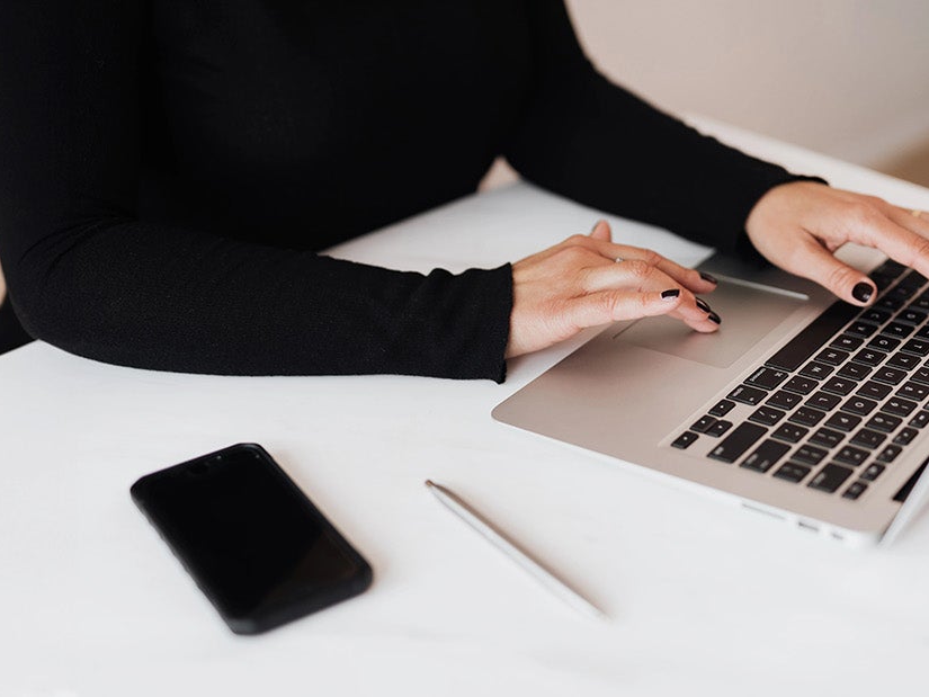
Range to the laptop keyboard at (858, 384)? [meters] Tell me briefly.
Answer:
The laptop keyboard at (858, 384) sits 1.071 m from the camera.
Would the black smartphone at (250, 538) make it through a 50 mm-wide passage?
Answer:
nope
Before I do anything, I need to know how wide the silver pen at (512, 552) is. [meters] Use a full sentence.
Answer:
The width across the silver pen at (512, 552) works out to 0.008 m.
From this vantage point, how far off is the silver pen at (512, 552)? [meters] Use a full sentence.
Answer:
From the viewpoint of this photo, the silver pen at (512, 552) is 0.953 m away.
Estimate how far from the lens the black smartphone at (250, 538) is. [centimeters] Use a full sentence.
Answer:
Measured from the camera, the black smartphone at (250, 538) is 97.0 cm away.
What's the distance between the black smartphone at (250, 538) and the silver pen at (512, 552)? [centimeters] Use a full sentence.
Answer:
A straight line from the black smartphone at (250, 538) to the silver pen at (512, 552) would be 14.6 cm long.
